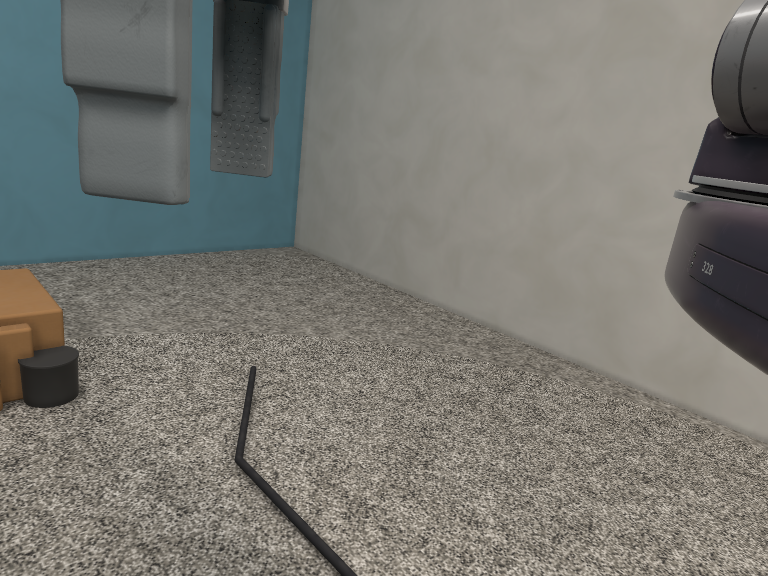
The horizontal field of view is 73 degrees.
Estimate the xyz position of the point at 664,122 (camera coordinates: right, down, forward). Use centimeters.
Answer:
(142.0, -83.8, 262.9)

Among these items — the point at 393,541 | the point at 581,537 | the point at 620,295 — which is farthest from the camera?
the point at 620,295

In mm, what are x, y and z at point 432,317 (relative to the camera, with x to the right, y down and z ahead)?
(338, 205, 3617)

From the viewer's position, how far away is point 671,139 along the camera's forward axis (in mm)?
2615

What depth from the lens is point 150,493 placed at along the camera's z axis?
1650mm

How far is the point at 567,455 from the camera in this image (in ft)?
7.069

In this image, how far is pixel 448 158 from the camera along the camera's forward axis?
3.647 meters

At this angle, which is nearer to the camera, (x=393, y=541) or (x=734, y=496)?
(x=393, y=541)

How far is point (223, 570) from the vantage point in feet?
4.613

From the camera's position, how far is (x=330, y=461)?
192.1 cm

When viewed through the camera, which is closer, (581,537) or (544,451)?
(581,537)

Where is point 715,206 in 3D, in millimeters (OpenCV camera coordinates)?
(224, -55, 351)

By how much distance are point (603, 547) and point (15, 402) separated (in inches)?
87.11

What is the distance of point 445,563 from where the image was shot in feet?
4.999

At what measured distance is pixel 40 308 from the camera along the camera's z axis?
209.0cm

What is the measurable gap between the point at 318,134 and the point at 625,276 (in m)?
2.959

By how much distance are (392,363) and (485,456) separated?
86.0 centimetres

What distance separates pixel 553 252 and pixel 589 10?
4.397 ft

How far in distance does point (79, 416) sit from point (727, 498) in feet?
8.254

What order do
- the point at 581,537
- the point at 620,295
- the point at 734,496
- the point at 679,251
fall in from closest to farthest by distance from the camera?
the point at 679,251
the point at 581,537
the point at 734,496
the point at 620,295

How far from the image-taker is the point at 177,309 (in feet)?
10.425

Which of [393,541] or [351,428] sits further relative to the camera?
[351,428]

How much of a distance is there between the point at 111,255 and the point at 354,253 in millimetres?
1913
